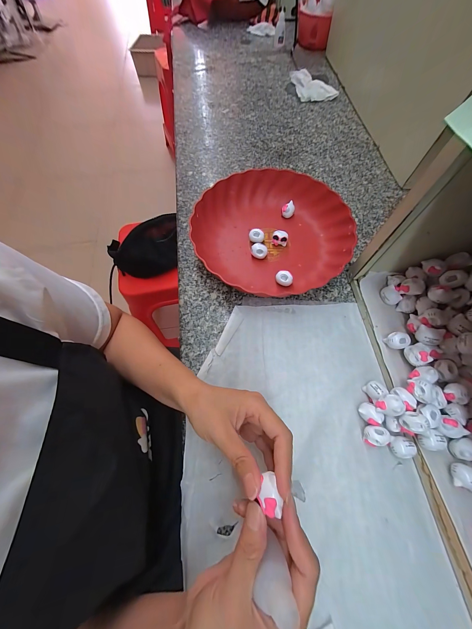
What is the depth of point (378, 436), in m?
0.243
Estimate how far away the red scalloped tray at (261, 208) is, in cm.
36.8
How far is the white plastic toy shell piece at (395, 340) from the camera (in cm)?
28.1
